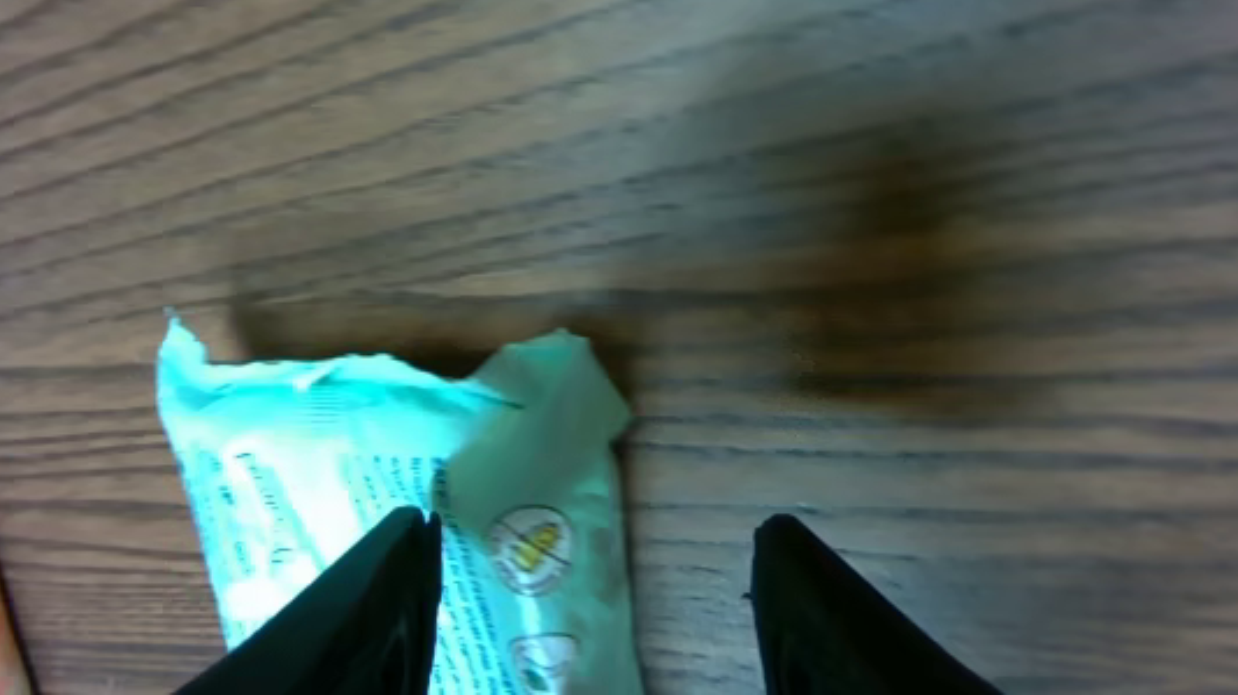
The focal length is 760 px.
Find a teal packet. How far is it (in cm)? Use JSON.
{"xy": [317, 442], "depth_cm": 11.4}
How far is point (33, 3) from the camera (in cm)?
14.1
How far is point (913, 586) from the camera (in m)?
0.118
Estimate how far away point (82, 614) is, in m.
0.170
